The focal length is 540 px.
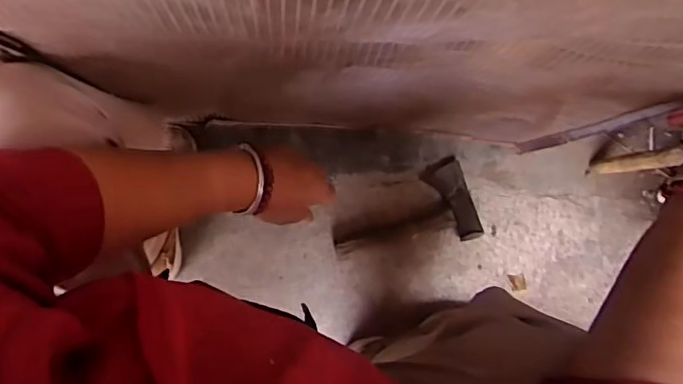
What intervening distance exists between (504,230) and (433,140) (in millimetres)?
202

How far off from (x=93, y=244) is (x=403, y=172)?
615mm

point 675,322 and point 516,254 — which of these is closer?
point 675,322

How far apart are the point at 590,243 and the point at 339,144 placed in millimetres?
485

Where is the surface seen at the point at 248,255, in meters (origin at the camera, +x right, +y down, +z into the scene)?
(-0.152, 0.104, 0.890)

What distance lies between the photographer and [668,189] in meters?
0.50

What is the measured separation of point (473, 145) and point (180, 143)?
49.4 centimetres

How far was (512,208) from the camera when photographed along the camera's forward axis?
0.95 metres

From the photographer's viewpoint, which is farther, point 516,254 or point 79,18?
point 516,254

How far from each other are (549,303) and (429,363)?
49.7cm

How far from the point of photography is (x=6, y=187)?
333 millimetres

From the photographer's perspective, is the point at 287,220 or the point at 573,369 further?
the point at 287,220

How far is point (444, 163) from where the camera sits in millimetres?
950

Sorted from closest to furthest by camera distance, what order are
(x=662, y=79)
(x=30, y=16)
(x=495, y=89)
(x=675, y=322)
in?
(x=30, y=16) → (x=675, y=322) → (x=662, y=79) → (x=495, y=89)

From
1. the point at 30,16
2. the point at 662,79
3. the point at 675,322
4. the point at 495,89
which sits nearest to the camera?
the point at 30,16

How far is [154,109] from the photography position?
712 millimetres

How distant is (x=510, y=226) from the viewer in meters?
0.95

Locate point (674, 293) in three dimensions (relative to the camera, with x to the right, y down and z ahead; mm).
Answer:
(261, 79, 419)

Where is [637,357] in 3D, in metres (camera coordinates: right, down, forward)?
(0.227, 0.127, 0.410)

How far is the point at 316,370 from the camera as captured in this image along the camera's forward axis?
31.6cm

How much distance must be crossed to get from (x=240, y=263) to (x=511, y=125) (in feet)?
1.57

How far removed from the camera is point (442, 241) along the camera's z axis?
92.6 cm

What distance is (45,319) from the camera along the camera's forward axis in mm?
234
